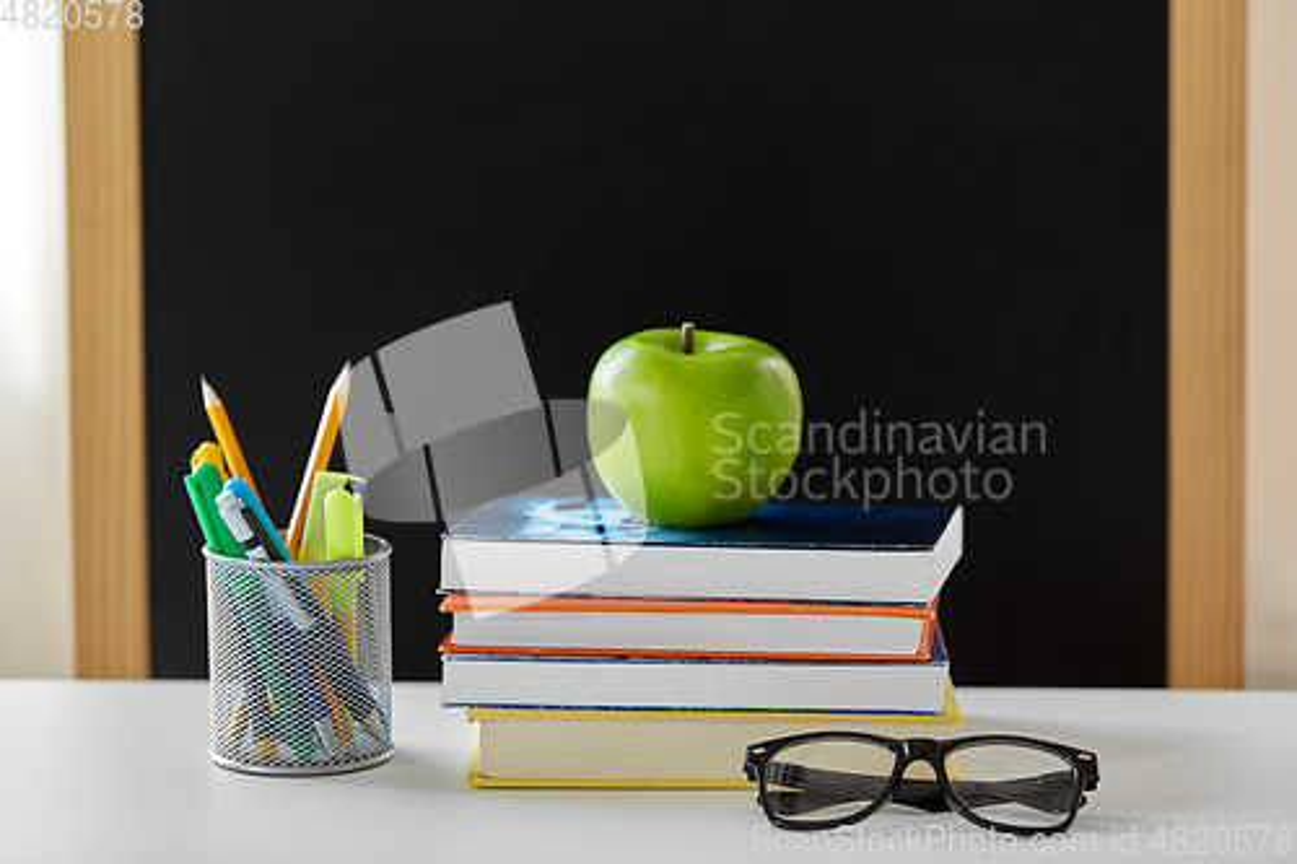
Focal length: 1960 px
[request] How wide is the green apple at pixel (693, 424), for grasping purposes? (Unit: inches) Leave out the unit.
[reply] 3.2
[request] The blue book at pixel (706, 553), length end to end? (Unit: inches) Leave out the unit.
[reply] 8.1
[request] larger object among the eyeglasses at pixel (945, 787) and the yellow book at pixel (649, 743)?
[reply] yellow book
[request] What's the end-to-end length of the orange book at pixel (686, 626)? (Unit: inches) Leave out the unit.
[reply] 7.7
[request] The metal pencil cup at pixel (302, 662) width? (Unit: inches) Leave out the unit.
[reply] 3.4
